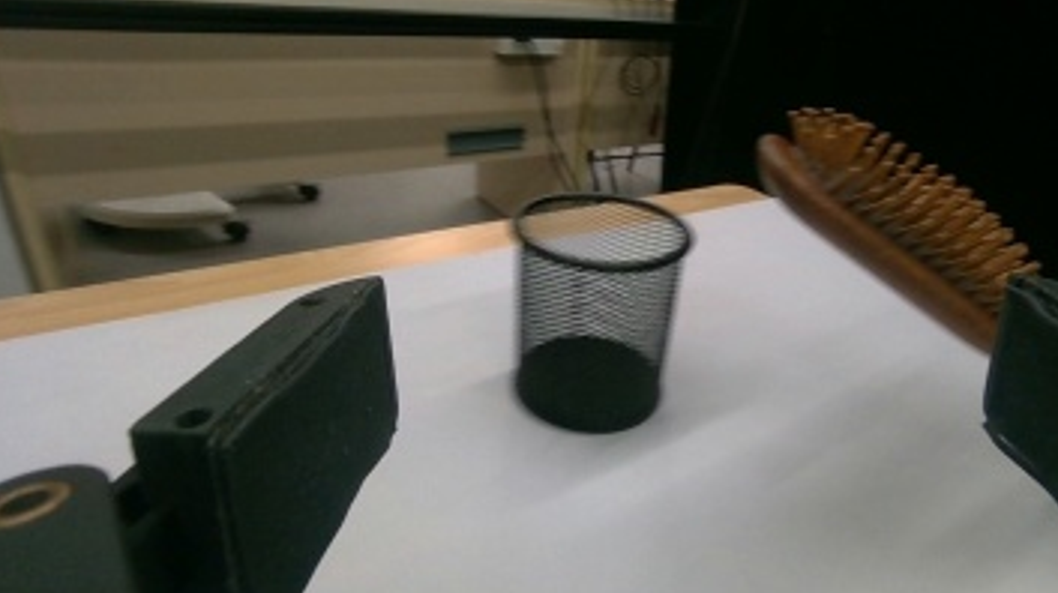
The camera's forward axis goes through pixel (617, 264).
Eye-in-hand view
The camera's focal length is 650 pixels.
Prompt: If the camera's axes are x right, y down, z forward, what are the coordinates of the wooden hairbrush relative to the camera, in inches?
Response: 4.0, -0.8, 9.5

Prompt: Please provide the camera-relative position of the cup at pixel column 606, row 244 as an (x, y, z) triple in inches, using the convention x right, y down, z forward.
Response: -0.3, -0.4, 13.8

